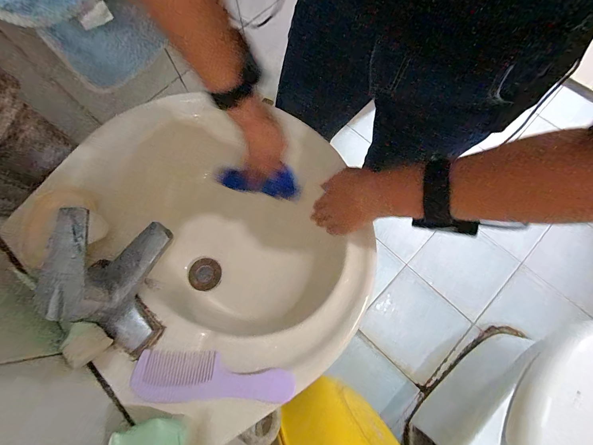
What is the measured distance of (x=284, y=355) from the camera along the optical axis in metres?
0.350

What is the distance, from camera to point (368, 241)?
15.67 inches

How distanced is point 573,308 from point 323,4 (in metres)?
1.298

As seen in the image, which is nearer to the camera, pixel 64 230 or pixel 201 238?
pixel 64 230

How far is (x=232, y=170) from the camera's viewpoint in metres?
0.544

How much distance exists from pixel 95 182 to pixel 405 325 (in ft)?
3.373

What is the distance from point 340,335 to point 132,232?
1.235 feet

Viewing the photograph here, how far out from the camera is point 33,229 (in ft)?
1.272

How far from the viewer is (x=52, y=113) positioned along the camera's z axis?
0.508 meters

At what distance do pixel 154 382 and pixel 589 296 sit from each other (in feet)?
4.753

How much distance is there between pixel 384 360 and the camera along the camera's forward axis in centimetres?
101.1

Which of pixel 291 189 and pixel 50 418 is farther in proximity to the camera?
pixel 291 189

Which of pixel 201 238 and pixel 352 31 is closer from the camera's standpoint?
pixel 352 31

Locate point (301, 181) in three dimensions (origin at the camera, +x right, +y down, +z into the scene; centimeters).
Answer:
(1.0, -7.3, 51.4)

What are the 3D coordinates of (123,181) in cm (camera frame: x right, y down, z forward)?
(-27.9, -6.6, 47.0)

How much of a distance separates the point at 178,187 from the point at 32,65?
0.917ft

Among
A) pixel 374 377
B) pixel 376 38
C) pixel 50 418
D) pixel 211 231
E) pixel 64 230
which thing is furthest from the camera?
pixel 374 377

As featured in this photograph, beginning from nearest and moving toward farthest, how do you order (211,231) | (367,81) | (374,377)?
(367,81) < (211,231) < (374,377)

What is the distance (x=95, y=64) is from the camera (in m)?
0.438

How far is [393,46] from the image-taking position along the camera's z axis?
0.444 metres

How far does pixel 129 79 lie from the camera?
0.494 m

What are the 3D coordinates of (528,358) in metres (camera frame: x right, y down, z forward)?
(0.541, 0.318, 0.680)

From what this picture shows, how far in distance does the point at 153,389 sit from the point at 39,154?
36.4 cm
